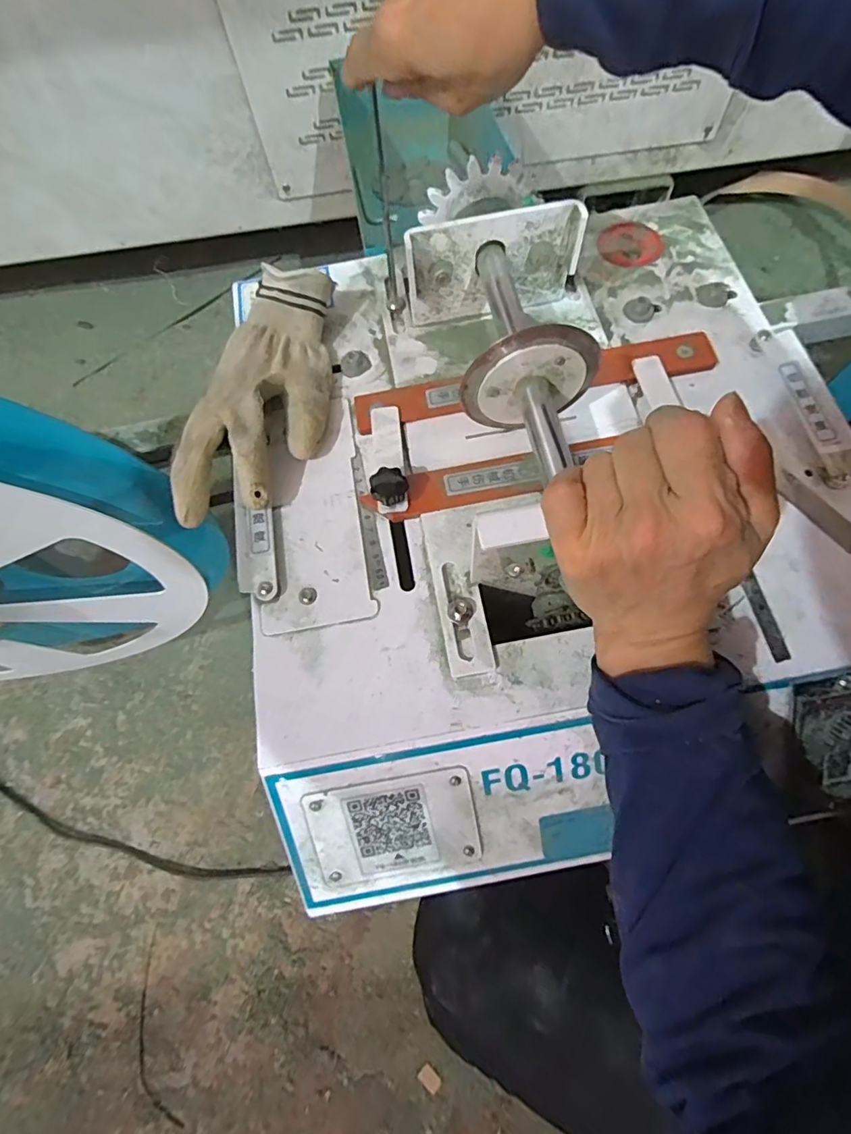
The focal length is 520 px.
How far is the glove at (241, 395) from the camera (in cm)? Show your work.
Edge pixels: (322, 270), (194, 528)
True size ≈ 21.4 cm
Apparent size = √((322 − 194)² + (528 − 270)²) = 288 px
Depth = focal length × true size ÷ apparent size = 520 × 21.4 ÷ 288 = 38.6 cm
